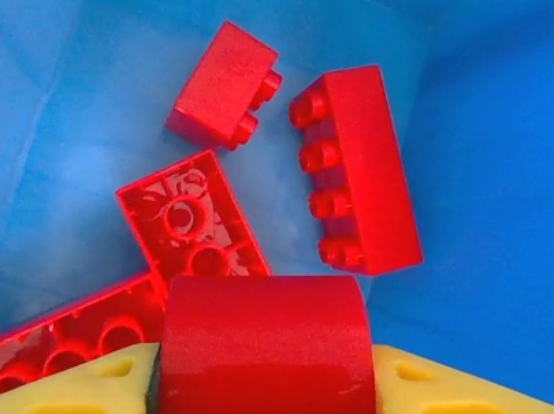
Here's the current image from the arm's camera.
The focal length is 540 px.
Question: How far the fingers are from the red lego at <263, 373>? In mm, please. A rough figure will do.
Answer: 21

